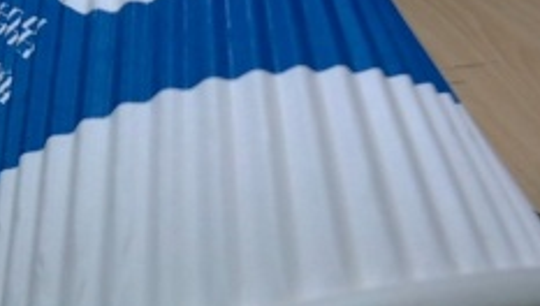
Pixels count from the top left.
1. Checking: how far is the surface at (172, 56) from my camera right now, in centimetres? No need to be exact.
Roughly 6 centimetres from the viewpoint.
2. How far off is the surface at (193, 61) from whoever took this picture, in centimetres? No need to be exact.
It's about 6 centimetres away.
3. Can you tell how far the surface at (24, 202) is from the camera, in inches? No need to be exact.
Approximately 2 inches.
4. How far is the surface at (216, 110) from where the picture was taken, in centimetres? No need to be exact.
6 centimetres, roughly.
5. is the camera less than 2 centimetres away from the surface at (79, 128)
No
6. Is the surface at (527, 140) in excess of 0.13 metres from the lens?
Yes
